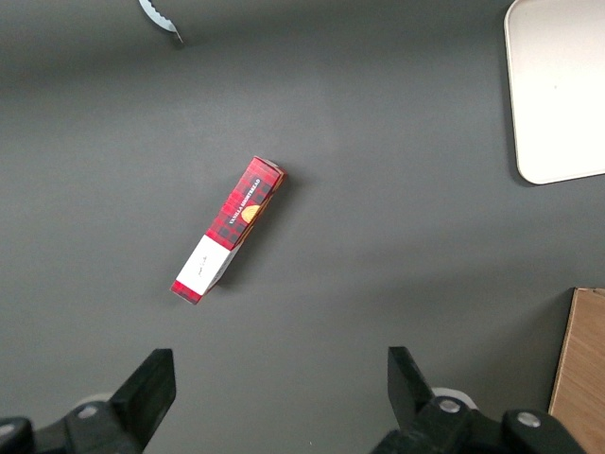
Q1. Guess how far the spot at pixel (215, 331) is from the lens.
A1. 0.588 meters

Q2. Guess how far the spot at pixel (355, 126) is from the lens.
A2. 0.535 meters

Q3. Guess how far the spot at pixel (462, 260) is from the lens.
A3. 0.562 meters

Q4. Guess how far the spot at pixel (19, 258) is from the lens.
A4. 0.575 meters

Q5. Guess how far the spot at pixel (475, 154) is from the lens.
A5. 0.537 meters

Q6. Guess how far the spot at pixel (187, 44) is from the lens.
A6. 0.521 meters

